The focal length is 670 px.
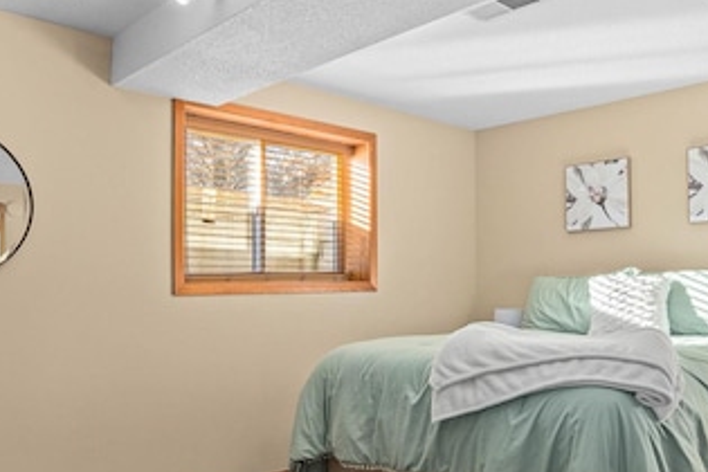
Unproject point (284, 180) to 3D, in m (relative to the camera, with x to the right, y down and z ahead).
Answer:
(-0.42, -0.32, 4.16)

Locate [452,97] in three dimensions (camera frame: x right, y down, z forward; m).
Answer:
(0.61, -0.83, 4.28)

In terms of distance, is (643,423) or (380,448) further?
(380,448)

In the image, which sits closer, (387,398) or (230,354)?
(387,398)

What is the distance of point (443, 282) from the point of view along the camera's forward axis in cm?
482

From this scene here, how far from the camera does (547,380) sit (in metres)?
2.20

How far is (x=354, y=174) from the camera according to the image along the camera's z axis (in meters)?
4.44

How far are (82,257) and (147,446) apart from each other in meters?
0.97

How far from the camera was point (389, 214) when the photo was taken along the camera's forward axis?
177 inches

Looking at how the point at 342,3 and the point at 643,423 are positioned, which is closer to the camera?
the point at 643,423

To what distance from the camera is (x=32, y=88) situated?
9.98 ft

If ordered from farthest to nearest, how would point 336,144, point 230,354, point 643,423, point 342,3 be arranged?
point 336,144
point 230,354
point 342,3
point 643,423

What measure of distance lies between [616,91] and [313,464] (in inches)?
111

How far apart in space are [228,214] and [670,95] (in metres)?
2.71

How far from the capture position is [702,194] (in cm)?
389

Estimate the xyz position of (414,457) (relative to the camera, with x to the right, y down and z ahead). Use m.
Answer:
(0.24, 0.87, 2.52)

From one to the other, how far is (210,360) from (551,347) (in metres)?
1.92

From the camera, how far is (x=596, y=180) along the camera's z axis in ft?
14.3

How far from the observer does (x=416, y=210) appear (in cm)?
469

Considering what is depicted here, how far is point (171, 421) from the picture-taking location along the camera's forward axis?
3301 mm

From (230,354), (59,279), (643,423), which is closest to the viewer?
(643,423)

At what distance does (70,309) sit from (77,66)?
3.65ft

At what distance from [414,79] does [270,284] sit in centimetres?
143
